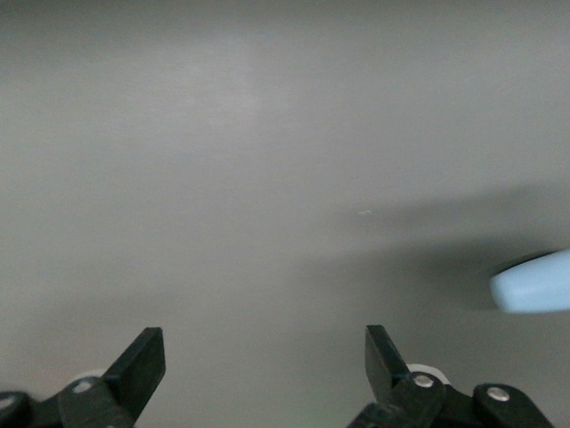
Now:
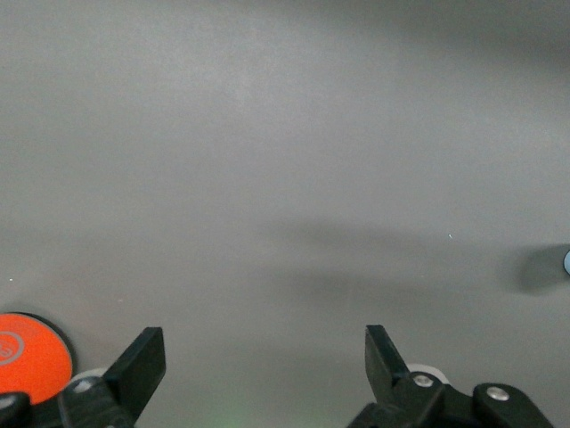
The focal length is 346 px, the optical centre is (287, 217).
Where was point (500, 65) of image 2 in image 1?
[348, 25]
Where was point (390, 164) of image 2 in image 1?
[274, 159]
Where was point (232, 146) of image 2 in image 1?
[121, 188]
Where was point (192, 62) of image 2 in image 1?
[59, 122]
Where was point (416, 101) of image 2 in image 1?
[276, 89]
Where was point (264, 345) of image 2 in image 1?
[219, 369]
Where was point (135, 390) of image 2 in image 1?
on the gripper
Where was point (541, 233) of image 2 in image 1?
[459, 181]
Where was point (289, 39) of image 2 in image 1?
[135, 72]
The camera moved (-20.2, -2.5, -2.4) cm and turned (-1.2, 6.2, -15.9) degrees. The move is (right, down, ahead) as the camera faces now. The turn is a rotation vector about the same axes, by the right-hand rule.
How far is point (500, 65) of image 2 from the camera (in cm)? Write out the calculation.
In image 1: (348, 25)
Lens distortion: small
Without the rotation = (348, 25) rotated by (1.2, -6.2, 15.9) degrees = (361, 38)
Shift in x = 361 - 500 = -139 px
Pixels from centre = 361 - 287 = 74 px
Depth = (focal length * move right - pixels from centre * move ahead) / shift = (346 * (-20.2) - 74 * (-2.4)) / (-139) = (-6989.2 - (-177.6)) / (-139) = -6811.6 / (-139) = 49.0 cm
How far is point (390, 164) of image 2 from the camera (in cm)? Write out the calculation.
In image 1: (274, 159)
Lens distortion: small
Without the rotation = (274, 159) rotated by (1.2, -6.2, 15.9) degrees = (254, 145)
Shift in x = 254 - 390 = -136 px
Pixels from centre = 254 - 287 = -33 px
Depth = (focal length * move right - pixels from centre * move ahead) / shift = (346 * (-20.2) - (-33) * (-2.4)) / (-136) = (-6989.2 - 79.2) / (-136) = -7068.4 / (-136) = 52.0 cm
